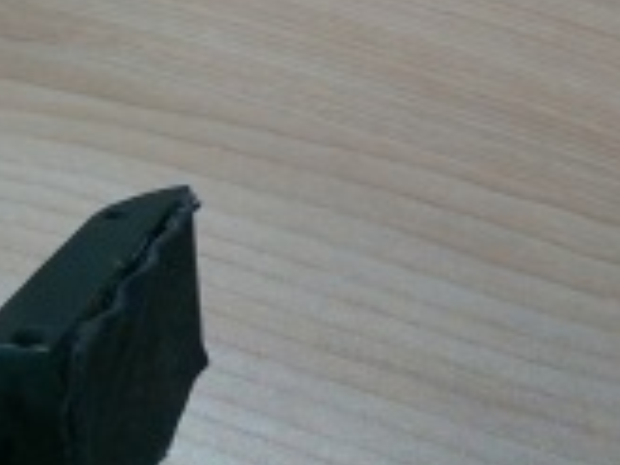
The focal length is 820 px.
Let me know the depth of the point at (x=444, y=300). Measure in metres. Format: JSON Answer: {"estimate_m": 0.17}
Along the viewing direction, how far away is the point at (x=243, y=194) in metres? Format: JSON Answer: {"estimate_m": 0.18}
I want to know how far the point at (x=372, y=255) is from the camera. Measure in metres. Format: JSON Answer: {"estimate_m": 0.17}
Tell me how far it is between the point at (x=243, y=194) and the point at (x=372, y=255). Measure in metres. Format: JSON Answer: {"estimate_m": 0.03}
